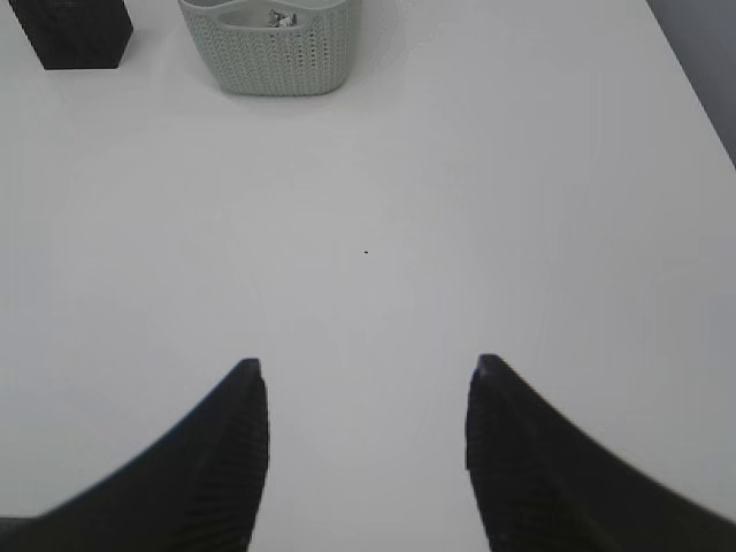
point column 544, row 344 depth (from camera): 37cm
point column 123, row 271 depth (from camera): 41cm
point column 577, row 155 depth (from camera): 47cm
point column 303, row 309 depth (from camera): 39cm
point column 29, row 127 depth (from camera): 50cm
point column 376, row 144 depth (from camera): 48cm
